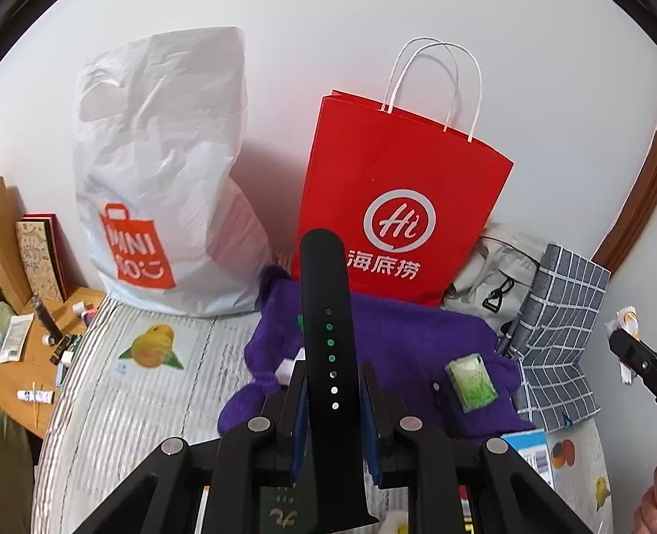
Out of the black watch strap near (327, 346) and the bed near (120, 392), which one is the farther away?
The bed.

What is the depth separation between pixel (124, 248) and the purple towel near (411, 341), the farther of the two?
15.4 centimeters.

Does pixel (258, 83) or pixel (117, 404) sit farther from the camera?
Pixel (258, 83).

